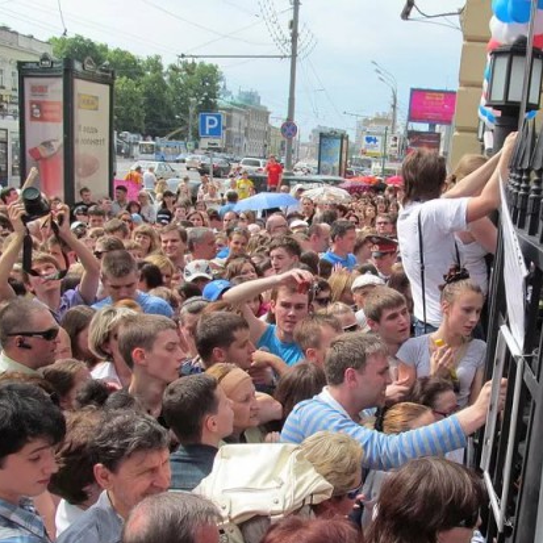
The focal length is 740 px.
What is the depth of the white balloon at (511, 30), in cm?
654.3
